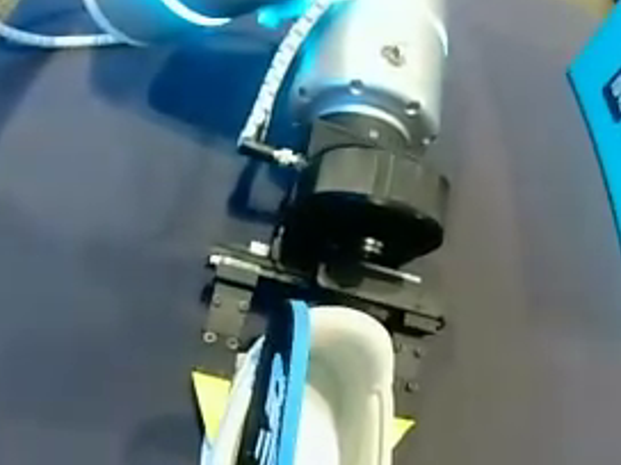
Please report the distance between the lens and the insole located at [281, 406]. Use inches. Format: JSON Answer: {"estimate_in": 5.1}
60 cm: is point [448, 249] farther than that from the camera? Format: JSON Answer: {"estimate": false}
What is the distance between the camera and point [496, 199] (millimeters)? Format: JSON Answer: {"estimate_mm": 395}
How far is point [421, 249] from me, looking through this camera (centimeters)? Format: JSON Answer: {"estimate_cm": 22.3}
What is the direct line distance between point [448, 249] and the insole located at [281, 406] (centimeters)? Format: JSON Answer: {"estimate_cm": 25.5}
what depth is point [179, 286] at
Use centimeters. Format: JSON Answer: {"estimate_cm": 29.5}
